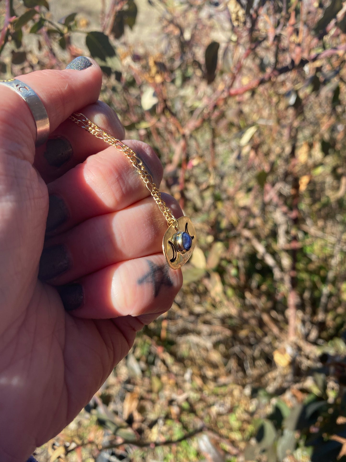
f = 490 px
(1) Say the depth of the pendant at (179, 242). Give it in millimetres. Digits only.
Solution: 145
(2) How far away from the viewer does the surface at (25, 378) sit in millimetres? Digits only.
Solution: 128
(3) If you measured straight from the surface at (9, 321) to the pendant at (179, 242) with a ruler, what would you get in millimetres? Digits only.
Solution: 52
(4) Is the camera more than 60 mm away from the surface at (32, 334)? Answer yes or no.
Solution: yes
